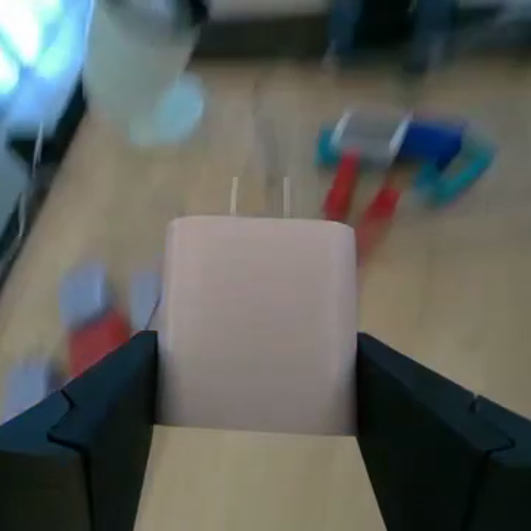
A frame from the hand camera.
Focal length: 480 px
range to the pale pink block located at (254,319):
99 mm.
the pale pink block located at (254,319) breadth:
42 mm.
